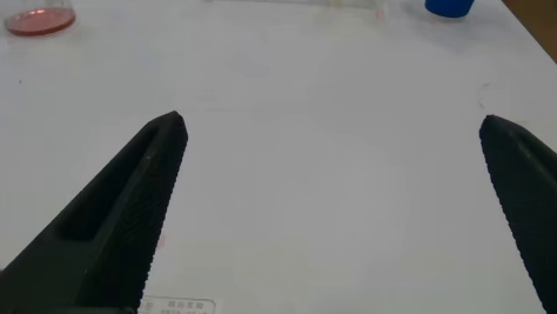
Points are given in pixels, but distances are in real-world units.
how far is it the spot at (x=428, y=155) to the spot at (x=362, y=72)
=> approx. 13 centimeters
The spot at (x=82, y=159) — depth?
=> approx. 31 centimeters
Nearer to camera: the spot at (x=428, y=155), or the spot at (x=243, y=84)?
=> the spot at (x=428, y=155)
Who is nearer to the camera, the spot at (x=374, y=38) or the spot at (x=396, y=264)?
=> the spot at (x=396, y=264)
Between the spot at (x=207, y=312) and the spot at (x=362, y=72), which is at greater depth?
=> the spot at (x=362, y=72)
